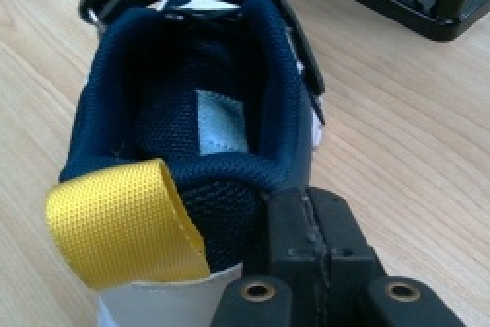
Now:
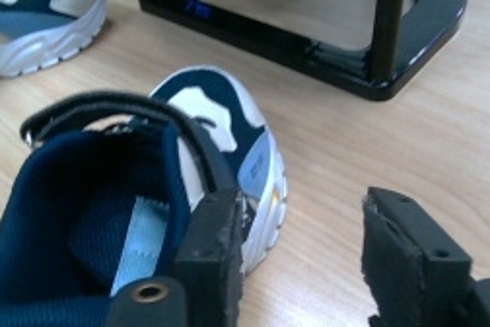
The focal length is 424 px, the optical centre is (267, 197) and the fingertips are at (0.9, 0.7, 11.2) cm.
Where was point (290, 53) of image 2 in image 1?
out of view
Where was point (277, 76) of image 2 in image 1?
[330, 2]
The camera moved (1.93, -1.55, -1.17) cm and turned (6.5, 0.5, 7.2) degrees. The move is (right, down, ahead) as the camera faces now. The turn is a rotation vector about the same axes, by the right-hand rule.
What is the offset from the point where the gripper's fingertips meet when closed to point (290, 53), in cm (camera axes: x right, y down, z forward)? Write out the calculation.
Same point in image 1: out of view, so can't triangulate
Depth by eye ≈ 31.6 cm
Right of the camera = (x - centre x) · depth / focal length = (290 - 267) · 31.6 / 424 = 1.7 cm
Down from the camera = (y - centre y) · depth / focal length = (53 - 197) · 31.6 / 424 = -10.7 cm
Offset = (right, down, depth) - fingertips = (1.7, -10.7, 31.6) - (0.9, 0.7, 11.2) = (0.8, -11.4, 20.4) cm
Between the fingers? no
